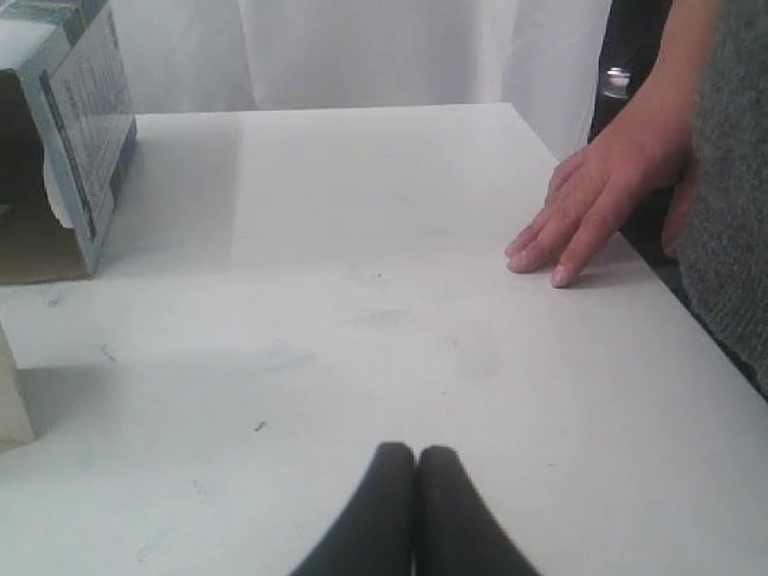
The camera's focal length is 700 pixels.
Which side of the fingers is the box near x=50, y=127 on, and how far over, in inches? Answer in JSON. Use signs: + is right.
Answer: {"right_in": -8}
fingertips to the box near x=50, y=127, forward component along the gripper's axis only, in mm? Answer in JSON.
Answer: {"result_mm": 309}
